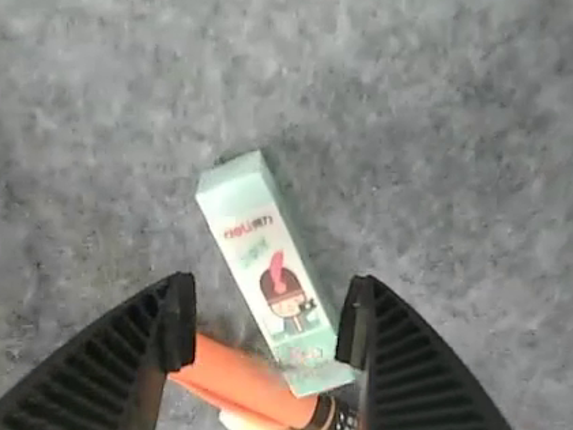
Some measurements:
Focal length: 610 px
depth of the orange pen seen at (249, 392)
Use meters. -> 0.160 meters, roughly.
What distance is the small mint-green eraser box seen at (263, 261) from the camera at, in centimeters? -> The small mint-green eraser box seen at (263, 261) sits about 13.7 centimeters away.
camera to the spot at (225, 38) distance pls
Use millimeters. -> Roughly 137 millimeters from the viewpoint.
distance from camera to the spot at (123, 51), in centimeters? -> It's roughly 13.6 centimeters from the lens.
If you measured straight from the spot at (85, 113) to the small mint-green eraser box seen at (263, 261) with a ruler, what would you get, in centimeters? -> ~5.4 centimeters
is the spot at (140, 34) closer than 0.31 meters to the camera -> Yes
